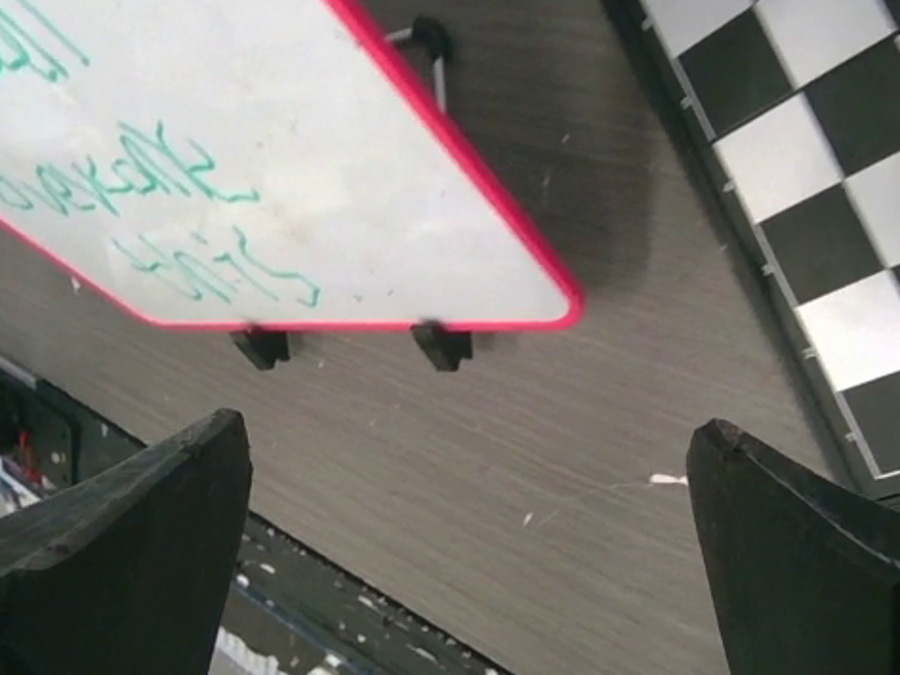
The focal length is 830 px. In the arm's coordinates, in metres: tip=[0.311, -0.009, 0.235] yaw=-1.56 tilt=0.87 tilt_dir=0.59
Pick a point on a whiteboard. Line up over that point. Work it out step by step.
Whiteboard: pixel (86, 31)
Where the gripper would land: (765, 301)
Gap right in the picture ≈ -0.198 m
Gap up in the picture ≈ 0.099 m
Picture right, in the arm's axes = (cos(yaw), sin(yaw)) = (cos(-1.56), sin(-1.56)) = (0.011, -1.000)
Picture up, in the arm's axes = (-sin(yaw), cos(yaw)) = (1.000, 0.011)
Move = gap right × picture right + gap up × picture up = -0.198 × (0.011, -1.000) + 0.099 × (1.000, 0.011) = (0.097, 0.199) m
Goal = tip + move = (0.311, -0.009) + (0.097, 0.199) = (0.408, 0.190) m
Length of the move = √(0.097² + 0.199²) = 0.221 m
Lined up before moving (within 0.02 m)? 0.221 ≥ 0.02, so no
